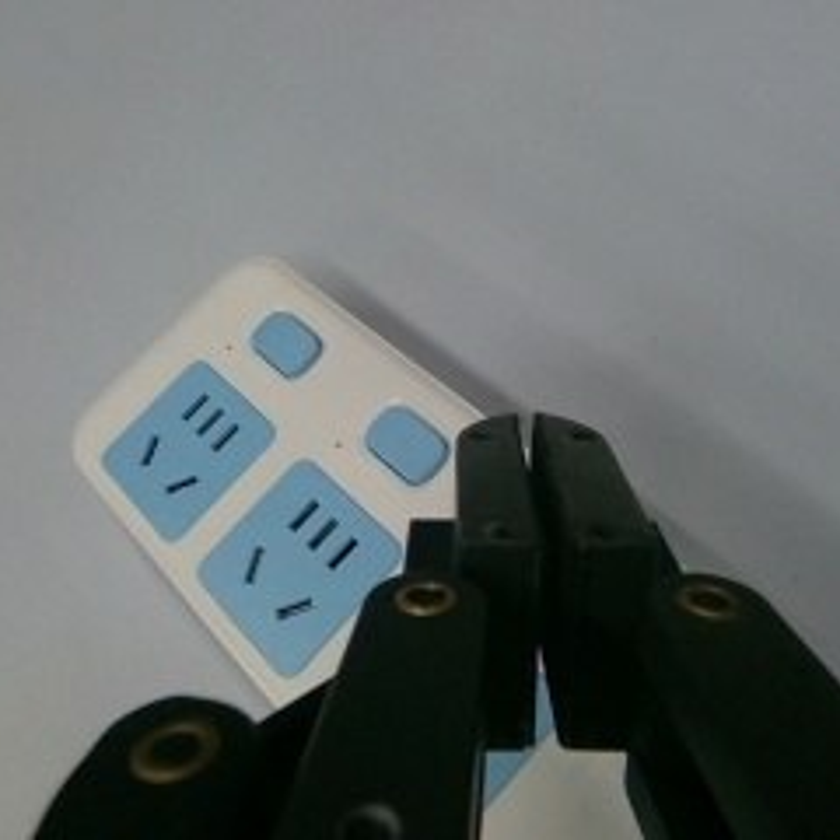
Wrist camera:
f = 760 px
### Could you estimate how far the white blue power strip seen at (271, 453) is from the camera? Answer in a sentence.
From the lens, the white blue power strip seen at (271, 453) is about 166 mm away.

